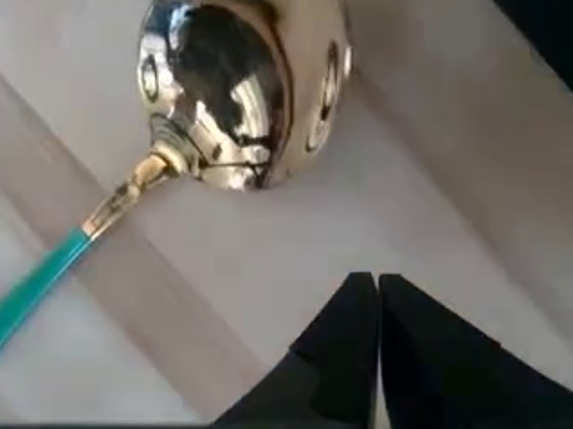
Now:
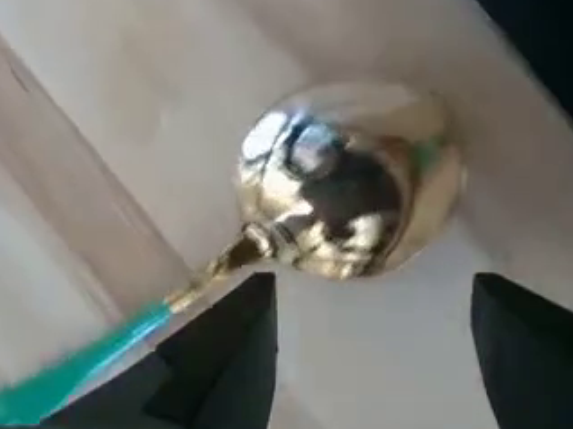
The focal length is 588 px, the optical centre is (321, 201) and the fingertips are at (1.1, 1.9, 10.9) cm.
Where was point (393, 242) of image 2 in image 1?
[286, 123]
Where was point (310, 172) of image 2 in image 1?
[177, 46]
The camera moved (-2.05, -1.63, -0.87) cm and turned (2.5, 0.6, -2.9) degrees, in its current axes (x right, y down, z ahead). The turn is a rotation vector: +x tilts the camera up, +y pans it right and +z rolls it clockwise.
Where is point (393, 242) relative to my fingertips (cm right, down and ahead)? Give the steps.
Match in image 1: (286, 123)
Lens distortion: small
Corrected for the turn = (286, 123) rotated by (-2.5, -0.6, 2.9) degrees = (283, 147)
Parallax in x = 283 - 393 = -110 px
Pixels from centre = 283 - 321 = -38 px
Depth = (focal length * move right - pixels from centre * move ahead) / parallax = (588 * (-2.05) - (-38) * (-0.87)) / (-110) = (-1205.4 - 33.06) / (-110) = -1238.46 / (-110) = 11.3 cm
Right of the camera = (x - centre x) * depth / focal length = (393 - 321) * 11.3 / 588 = 1.4 cm
Down from the camera = (y - centre y) * depth / focal length = (242 - 201) * 11.3 / 588 = 0.8 cm
From the fingertips = (right, down, depth) - fingertips = (1.4, 0.8, 11.3) - (1.1, 1.9, 10.9) = (0.3, -1.1, 0.4) cm
Would the fingertips close on that exact spot? maybe
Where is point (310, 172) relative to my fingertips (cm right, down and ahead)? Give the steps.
Match in image 1: (177, 46)
Lens distortion: small
Corrected for the turn = (177, 46) rotated by (-2.5, -0.6, 2.9) degrees = (179, 66)
Parallax in x = 179 - 310 = -131 px
Pixels from centre = 179 - 321 = -142 px
Depth = (focal length * move right - pixels from centre * move ahead) / parallax = (588 * (-2.05) - (-142) * (-0.87)) / (-131) = (-1205.4 - 123.54) / (-131) = -1328.94 / (-131) = 10.1 cm
Right of the camera = (x - centre x) * depth / focal length = (310 - 321) * 10.1 / 588 = -0.2 cm
Down from the camera = (y - centre y) * depth / focal length = (172 - 201) * 10.1 / 588 = -0.5 cm
From the fingertips = (right, down, depth) - fingertips = (-0.2, -0.5, 10.1) - (1.1, 1.9, 10.9) = (-1.3, -2.4, -0.8) cm
Would the fingertips close on that exact spot? no
